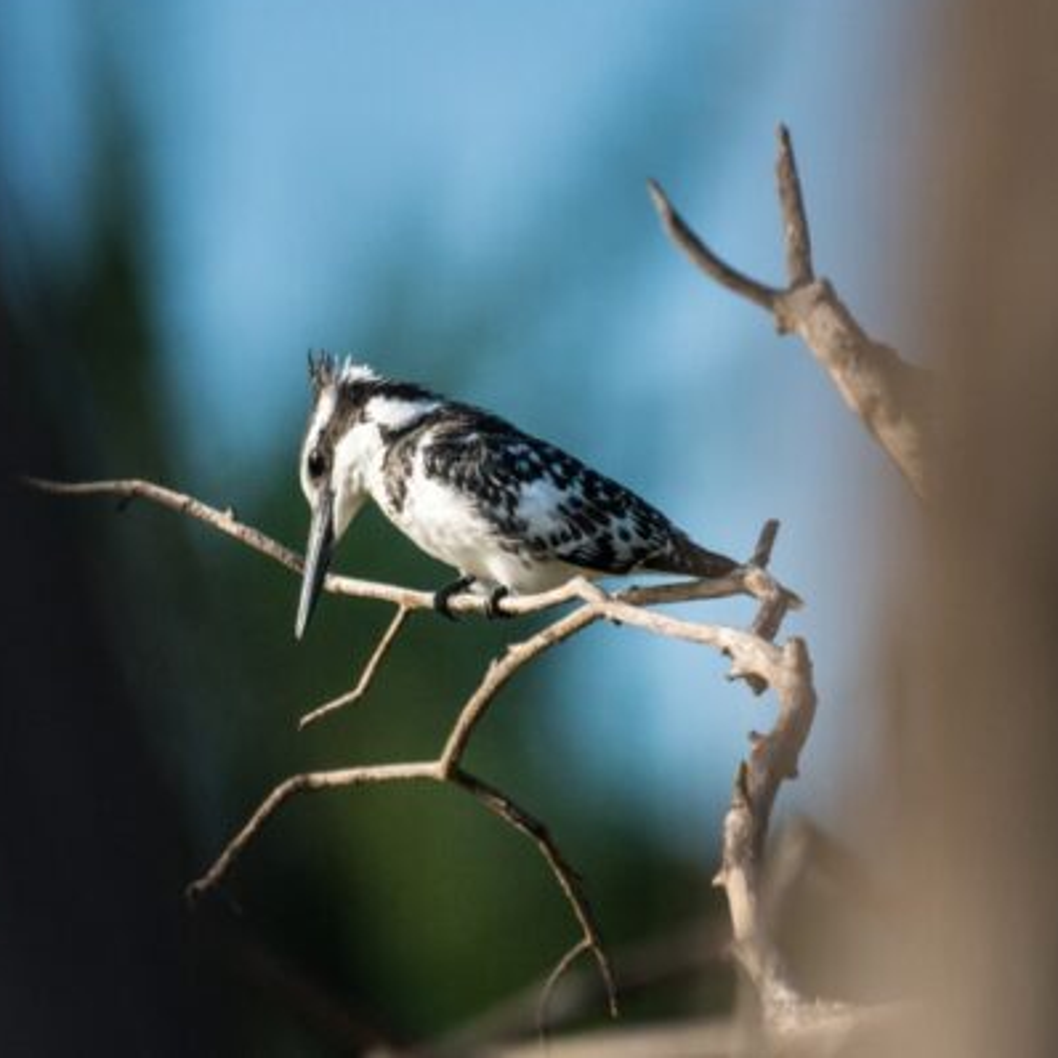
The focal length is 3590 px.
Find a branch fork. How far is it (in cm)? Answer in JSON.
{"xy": [825, 325], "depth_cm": 166.9}
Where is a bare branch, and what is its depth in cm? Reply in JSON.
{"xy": [400, 594], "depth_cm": 189.9}
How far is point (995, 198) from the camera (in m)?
1.274
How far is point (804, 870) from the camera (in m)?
1.834
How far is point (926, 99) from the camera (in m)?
1.298
